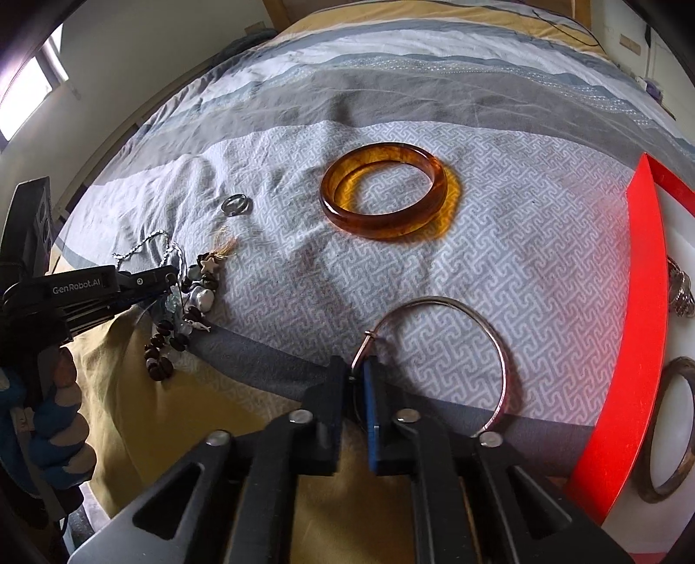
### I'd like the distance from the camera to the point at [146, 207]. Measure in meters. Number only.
0.224

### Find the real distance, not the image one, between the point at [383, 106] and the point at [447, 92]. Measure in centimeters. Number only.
6.5

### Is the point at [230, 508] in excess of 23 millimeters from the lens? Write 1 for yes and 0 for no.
1

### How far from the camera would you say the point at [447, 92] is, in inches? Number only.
7.2

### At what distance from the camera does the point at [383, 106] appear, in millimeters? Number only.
187

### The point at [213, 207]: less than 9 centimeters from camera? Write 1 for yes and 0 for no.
0

